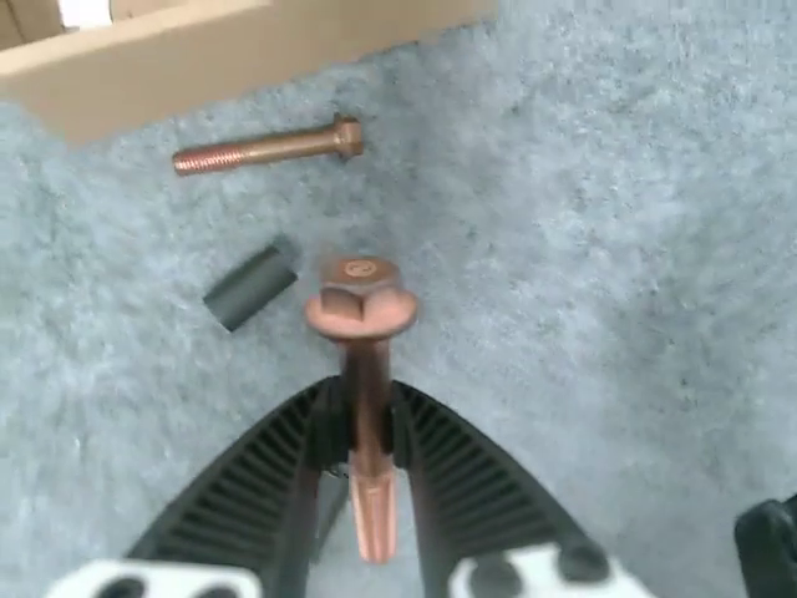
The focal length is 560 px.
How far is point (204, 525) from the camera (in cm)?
8.3
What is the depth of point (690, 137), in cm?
28.0
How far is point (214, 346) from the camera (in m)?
0.227
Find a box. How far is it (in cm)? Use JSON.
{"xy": [224, 56], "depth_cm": 19.0}
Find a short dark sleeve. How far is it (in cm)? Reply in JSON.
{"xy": [250, 285], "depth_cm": 21.5}
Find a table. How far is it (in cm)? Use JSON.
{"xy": [599, 248], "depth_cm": 26.8}
